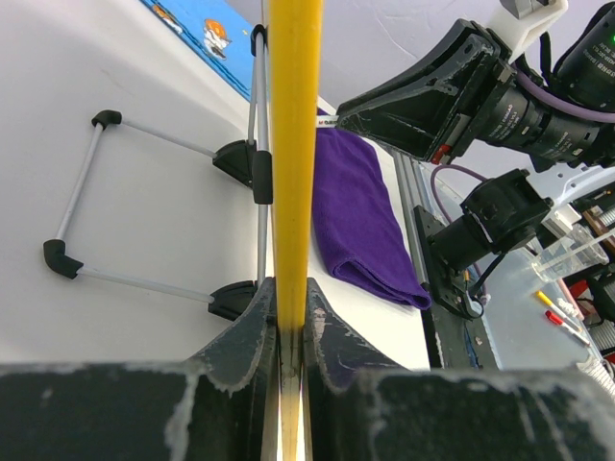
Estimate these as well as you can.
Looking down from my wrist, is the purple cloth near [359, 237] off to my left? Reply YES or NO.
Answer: NO
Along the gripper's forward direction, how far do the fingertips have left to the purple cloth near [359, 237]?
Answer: 7.7 inches
